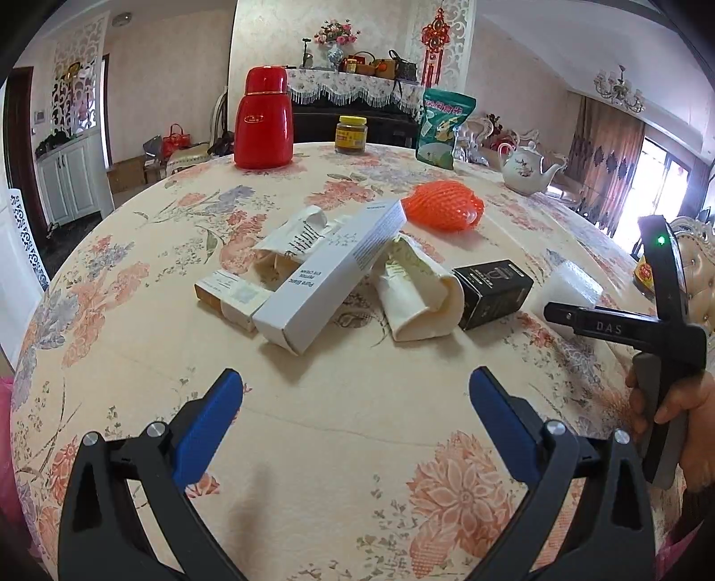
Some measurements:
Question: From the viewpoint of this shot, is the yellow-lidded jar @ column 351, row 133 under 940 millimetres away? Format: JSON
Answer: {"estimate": true}

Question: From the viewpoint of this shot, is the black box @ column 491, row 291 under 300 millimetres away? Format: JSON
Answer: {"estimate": true}

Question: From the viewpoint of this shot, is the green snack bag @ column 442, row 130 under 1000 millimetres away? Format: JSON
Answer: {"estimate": true}

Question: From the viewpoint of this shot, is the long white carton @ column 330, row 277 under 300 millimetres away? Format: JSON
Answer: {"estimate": true}

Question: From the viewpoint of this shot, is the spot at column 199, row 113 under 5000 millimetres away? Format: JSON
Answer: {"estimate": true}

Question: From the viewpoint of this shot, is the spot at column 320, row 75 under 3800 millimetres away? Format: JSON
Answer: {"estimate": true}

